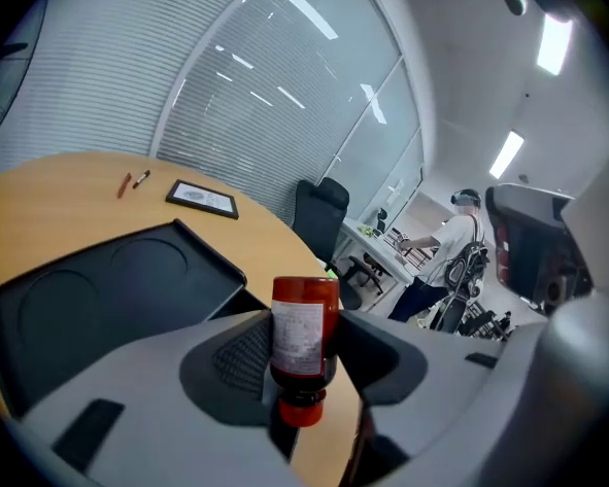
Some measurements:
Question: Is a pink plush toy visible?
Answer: No

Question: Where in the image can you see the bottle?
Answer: 303,328

